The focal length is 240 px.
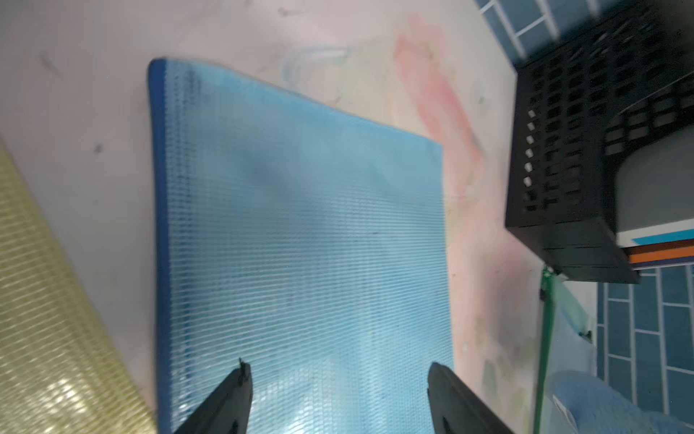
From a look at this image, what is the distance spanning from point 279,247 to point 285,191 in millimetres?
34

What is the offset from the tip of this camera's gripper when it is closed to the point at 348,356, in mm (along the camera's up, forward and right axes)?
(-34, 79, 6)

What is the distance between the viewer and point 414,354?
0.697ft

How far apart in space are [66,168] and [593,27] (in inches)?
21.44

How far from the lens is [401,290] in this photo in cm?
20.8

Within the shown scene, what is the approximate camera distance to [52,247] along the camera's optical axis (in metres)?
0.099

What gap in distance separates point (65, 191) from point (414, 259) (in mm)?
222

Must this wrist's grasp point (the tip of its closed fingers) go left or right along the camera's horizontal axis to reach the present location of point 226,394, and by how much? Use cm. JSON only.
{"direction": "left", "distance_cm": 3.6}

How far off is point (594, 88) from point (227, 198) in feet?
1.400

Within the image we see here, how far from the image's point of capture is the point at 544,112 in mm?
330

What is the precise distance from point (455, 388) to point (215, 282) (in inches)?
4.68

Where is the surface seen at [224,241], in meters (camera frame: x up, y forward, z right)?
(-0.006, 0.135, -0.064)

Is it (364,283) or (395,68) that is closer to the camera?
(364,283)

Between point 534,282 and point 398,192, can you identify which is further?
point 534,282

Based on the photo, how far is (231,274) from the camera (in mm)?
136

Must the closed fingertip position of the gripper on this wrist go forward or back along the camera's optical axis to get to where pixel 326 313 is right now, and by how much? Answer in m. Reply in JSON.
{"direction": "forward", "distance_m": 0.072}

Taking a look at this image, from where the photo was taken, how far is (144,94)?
0.391ft

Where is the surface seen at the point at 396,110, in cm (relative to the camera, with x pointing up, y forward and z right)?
(10.3, 22.1, 5.2)

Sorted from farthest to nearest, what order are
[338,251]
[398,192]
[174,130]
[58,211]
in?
[398,192] > [338,251] > [174,130] > [58,211]

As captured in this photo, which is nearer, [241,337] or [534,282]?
[241,337]

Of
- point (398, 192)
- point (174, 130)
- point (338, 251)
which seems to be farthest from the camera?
point (398, 192)

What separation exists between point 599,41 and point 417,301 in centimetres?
39.1

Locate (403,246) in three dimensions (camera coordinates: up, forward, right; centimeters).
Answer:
(-1.3, 21.3, 5.6)

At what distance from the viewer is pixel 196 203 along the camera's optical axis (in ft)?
0.421

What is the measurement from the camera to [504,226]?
328mm

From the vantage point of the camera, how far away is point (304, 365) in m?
0.156

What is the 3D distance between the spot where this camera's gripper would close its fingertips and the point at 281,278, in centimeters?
7.1
